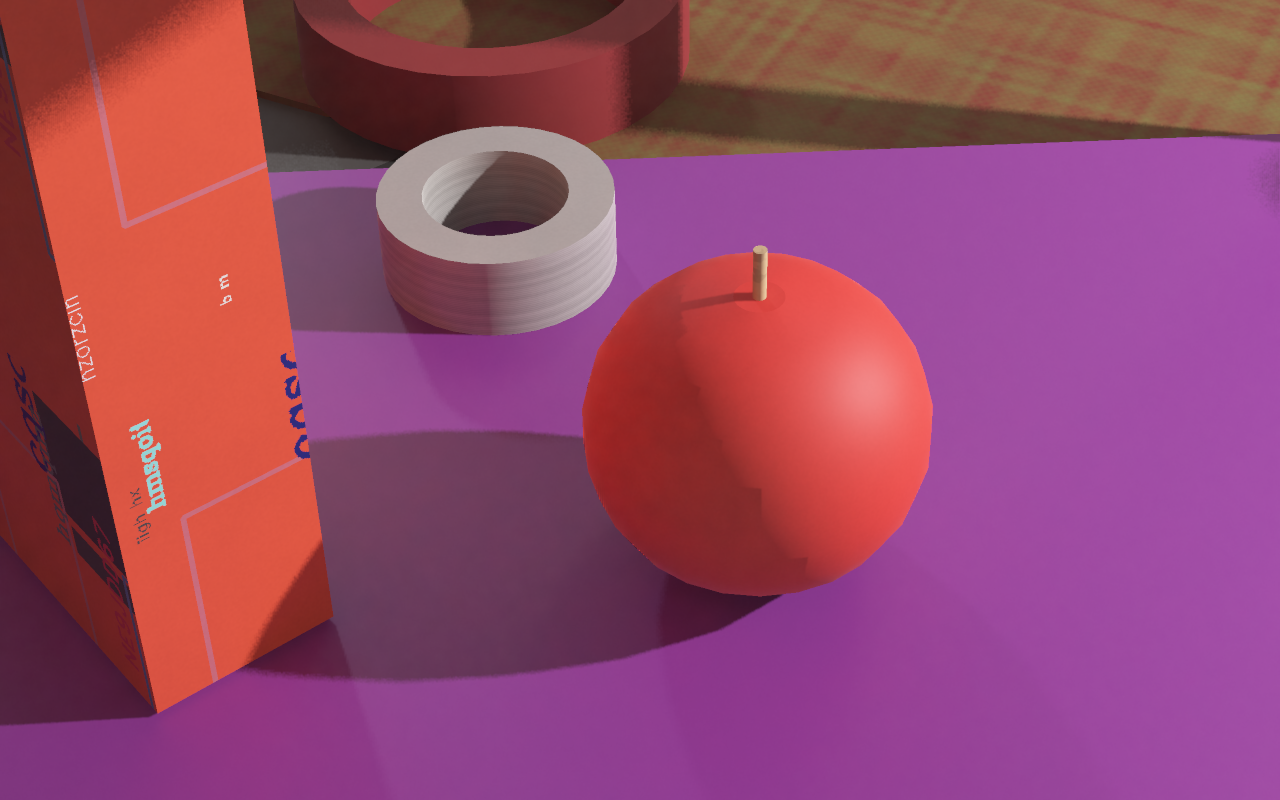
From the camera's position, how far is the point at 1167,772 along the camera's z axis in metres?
0.396

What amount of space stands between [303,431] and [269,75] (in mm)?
220

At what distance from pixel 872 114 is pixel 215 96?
260 millimetres

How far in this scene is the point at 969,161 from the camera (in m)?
0.538

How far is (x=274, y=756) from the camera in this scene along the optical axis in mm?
402

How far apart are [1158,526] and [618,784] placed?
0.121 m

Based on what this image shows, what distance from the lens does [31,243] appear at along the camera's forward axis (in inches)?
13.78

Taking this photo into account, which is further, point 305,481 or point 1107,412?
point 1107,412

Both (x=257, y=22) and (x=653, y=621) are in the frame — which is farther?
(x=257, y=22)

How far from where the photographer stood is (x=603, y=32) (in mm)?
562

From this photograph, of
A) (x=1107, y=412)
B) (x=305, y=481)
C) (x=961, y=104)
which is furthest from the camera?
(x=961, y=104)

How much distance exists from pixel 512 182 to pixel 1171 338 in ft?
0.488

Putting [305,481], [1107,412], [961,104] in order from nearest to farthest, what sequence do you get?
[305,481] < [1107,412] < [961,104]

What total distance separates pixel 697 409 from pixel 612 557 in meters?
0.056

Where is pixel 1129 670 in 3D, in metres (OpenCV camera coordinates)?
(0.088, 0.049, 0.414)

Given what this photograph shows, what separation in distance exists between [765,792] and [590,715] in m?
0.035

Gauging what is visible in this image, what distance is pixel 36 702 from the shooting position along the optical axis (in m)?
0.413

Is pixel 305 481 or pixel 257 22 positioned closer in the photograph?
pixel 305 481

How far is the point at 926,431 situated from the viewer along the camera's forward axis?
0.411 meters

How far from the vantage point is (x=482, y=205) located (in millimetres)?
520

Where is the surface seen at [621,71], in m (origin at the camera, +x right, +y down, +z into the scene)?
(-0.005, -0.080, 0.562)

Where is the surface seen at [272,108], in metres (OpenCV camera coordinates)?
(-0.094, -0.074, 0.587)

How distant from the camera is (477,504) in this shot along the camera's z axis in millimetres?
451
